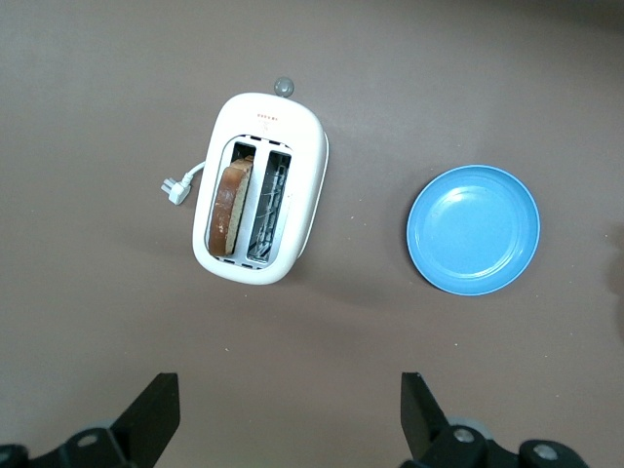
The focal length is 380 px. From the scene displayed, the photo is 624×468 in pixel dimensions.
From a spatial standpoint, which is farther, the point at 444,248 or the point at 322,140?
the point at 444,248

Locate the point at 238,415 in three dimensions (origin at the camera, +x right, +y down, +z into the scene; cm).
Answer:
(-13.3, 30.9, 65.3)

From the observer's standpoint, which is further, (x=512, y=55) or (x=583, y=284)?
(x=583, y=284)

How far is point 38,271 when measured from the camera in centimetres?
63.2

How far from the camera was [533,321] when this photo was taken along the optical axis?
604 millimetres

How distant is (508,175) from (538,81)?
147 millimetres

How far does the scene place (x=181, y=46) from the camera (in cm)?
56.8

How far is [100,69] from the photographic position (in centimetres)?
57.9

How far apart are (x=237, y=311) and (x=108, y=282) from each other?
0.730 feet

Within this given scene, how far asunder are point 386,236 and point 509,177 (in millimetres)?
198

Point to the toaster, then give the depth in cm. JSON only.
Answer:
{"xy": [262, 187], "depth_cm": 43.8}

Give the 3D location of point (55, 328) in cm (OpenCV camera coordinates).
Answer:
(-44.9, 15.5, 64.7)

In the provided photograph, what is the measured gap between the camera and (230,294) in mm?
622

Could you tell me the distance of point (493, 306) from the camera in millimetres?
603

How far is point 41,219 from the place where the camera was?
2.030 ft

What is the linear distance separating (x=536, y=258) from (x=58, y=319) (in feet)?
2.62

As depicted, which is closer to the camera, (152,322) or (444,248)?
(444,248)

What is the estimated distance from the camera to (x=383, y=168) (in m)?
0.58
